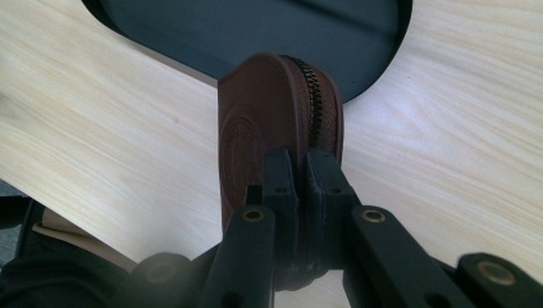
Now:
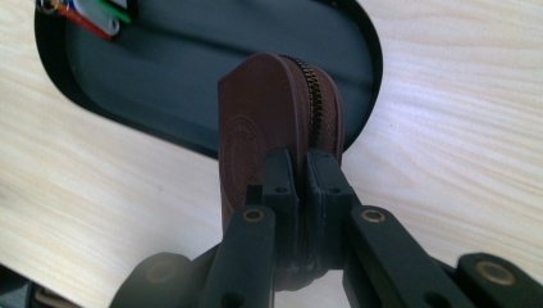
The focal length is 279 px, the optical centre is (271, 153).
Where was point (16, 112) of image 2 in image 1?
[35, 31]
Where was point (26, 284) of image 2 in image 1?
[31, 205]
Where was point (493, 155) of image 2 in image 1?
[501, 114]
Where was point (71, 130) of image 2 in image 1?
[91, 54]
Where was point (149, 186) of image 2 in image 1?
[165, 117]
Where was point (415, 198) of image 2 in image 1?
[423, 148]
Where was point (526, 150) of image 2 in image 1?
[533, 111]
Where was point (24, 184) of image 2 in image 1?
[38, 105]
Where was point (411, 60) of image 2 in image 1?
[436, 15]
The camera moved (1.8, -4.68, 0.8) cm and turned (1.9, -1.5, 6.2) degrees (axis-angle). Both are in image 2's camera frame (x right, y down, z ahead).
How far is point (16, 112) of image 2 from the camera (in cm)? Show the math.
Same point in image 1: (35, 31)
Lens distortion: small
With the camera's turn undone = (35, 31) rotated by (-1.9, 1.5, -6.2) degrees = (39, 69)
Parallax in y = 69 - 112 = -43 px
Pixels from centre = 69 - 153 = -84 px
Depth = (focal length × move down - pixels from centre × move ahead) / parallax = (279 × (-4.68) - (-84) × 0.8) / (-43) = (-1305.72 - (-67.2)) / (-43) = -1238.52 / (-43) = 28.8 cm
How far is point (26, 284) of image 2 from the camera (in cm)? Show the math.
Same point in image 1: (31, 205)
Lens distortion: small
With the camera's turn undone = (31, 205) rotated by (-1.9, 1.5, -6.2) degrees = (49, 238)
Parallax in y = 238 - 284 = -46 px
Pixels from centre = 238 - 153 = 85 px
Depth = (focal length × move down - pixels from centre × move ahead) / parallax = (279 × (-4.68) - 85 × 0.8) / (-46) = (-1305.72 - 68) / (-46) = -1373.72 / (-46) = 29.9 cm
